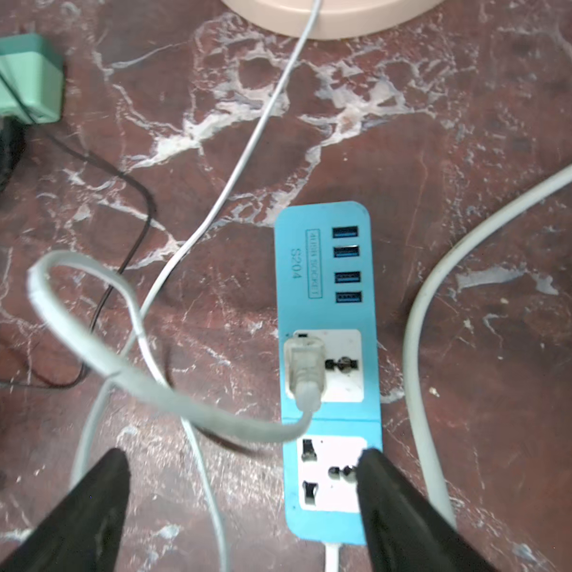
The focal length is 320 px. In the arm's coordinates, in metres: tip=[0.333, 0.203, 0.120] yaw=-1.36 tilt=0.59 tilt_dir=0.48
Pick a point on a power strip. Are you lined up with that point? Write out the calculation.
Power strip: pixel (324, 260)
Spot straight below the gripper: (274, 388)
Gap right in the picture ~ 0.030 m
Gap up in the picture ~ 0.068 m
Picture right, in the arm's axes = (cos(yaw), sin(yaw)) = (cos(-1.36), sin(-1.36)) = (0.209, -0.978)
Picture up, in the arm's axes = (-sin(yaw), cos(yaw)) = (0.978, 0.209)
Move = gap right * picture right + gap up * picture up = 0.030 * (0.209, -0.978) + 0.068 * (0.978, 0.209) = (0.073, -0.015) m
New position = tip + move = (0.333, 0.203) + (0.073, -0.015) = (0.406, 0.188) m
Length of the move = sqrt(0.073**2 + (-0.015)**2) = 0.075 m
Lined up (within 0.02 m)? 0.075 >= 0.02, so no
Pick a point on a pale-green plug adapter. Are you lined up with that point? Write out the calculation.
Pale-green plug adapter: pixel (25, 58)
Spot straight below the gripper: (274, 388)
Gap right in the picture ~ -0.161 m
Gap up in the picture ~ 0.200 m
Picture right, in the arm's axes = (cos(yaw), sin(yaw)) = (cos(-1.36), sin(-1.36)) = (0.209, -0.978)
Picture up, in the arm's axes = (-sin(yaw), cos(yaw)) = (0.978, 0.209)
Move = gap right * picture right + gap up * picture up = -0.161 * (0.209, -0.978) + 0.200 * (0.978, 0.209) = (0.162, 0.199) m
New position = tip + move = (0.333, 0.203) + (0.162, 0.199) = (0.495, 0.402) m
Length of the move = sqrt(0.162**2 + 0.199**2) = 0.257 m
Lined up (within 0.02 m)? 0.257 >= 0.02, so no
